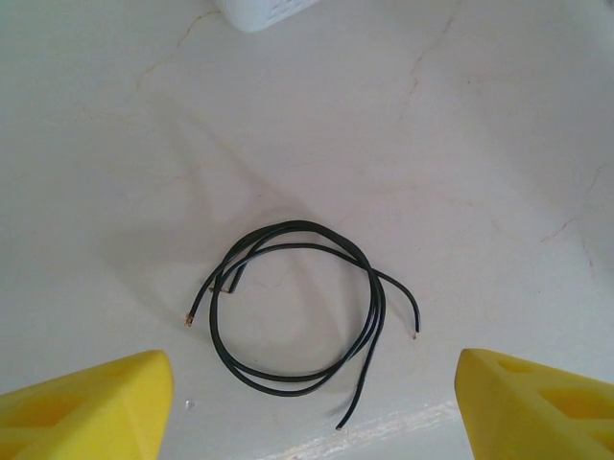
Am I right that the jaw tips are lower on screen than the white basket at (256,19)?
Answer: yes
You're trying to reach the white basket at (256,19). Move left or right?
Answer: left
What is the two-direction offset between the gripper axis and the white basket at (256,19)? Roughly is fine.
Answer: left 0.03 meters, then up 0.09 meters
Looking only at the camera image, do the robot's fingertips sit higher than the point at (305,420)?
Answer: yes
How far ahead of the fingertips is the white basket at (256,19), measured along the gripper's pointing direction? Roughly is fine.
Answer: approx. 0.19 meters
